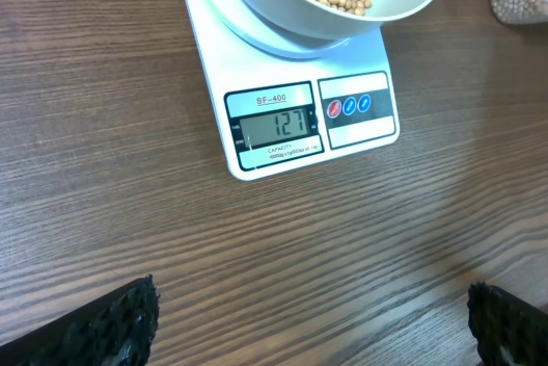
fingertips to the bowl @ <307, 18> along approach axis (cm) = 13.8
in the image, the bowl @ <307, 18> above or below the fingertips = above
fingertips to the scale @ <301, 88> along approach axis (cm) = 18.6
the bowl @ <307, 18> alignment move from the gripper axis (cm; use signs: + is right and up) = [-0.8, 7.1]
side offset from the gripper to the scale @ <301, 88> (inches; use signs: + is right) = -0.6
